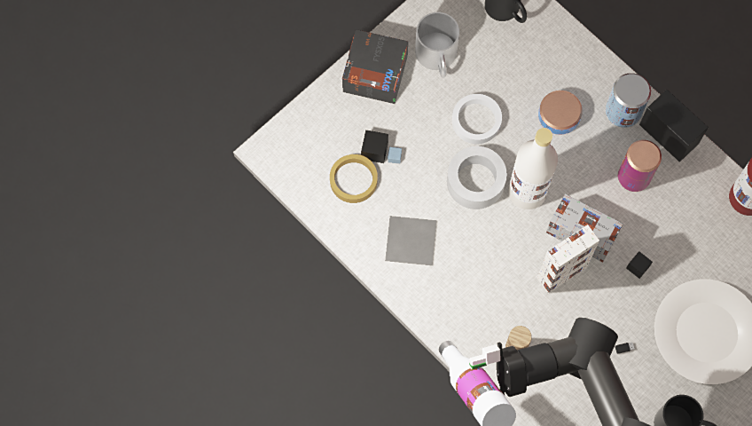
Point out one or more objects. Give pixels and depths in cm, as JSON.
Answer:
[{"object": "bottle", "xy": [533, 171], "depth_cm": 272.4}, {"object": "cylinder", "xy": [519, 337], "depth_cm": 274.1}]

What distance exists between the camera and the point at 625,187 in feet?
9.559

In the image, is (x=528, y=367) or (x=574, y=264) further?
(x=574, y=264)

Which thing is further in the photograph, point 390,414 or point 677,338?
point 390,414

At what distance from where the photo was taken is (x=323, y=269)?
3.634 metres

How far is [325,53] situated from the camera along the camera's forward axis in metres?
3.818

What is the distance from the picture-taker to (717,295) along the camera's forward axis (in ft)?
9.334

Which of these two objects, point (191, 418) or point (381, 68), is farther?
point (191, 418)

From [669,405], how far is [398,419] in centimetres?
90.3

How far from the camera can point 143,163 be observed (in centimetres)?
372.2

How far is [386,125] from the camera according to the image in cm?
296.6

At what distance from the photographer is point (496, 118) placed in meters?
2.948

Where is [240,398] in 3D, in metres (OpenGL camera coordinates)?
(-0.323, -0.444, -3.532)

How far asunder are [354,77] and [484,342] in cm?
58.0

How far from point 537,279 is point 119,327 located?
3.915ft

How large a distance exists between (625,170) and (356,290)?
96.7cm

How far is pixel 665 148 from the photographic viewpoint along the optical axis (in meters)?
2.948

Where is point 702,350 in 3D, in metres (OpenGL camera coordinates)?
(0.623, -0.261, -2.817)
